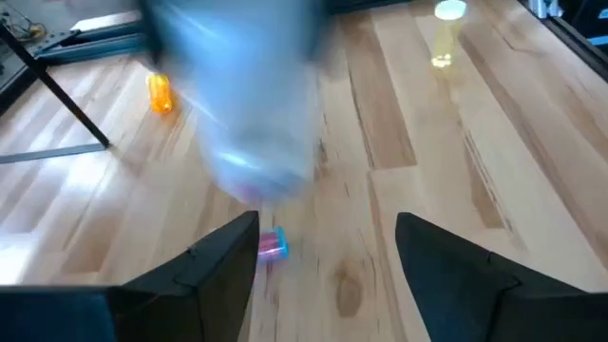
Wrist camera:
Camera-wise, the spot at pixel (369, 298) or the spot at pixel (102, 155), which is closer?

the spot at pixel (369, 298)

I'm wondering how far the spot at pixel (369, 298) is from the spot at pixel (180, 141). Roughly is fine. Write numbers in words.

twenty-six centimetres

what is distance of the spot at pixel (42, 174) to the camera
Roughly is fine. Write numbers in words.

thirty-four centimetres

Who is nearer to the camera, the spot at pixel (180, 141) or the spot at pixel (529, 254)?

the spot at pixel (529, 254)

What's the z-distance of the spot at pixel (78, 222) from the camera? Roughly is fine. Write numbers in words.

twenty-nine centimetres

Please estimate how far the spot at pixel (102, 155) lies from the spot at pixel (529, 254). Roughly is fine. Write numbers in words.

forty-one centimetres

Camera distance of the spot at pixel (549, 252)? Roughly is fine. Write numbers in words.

twenty centimetres

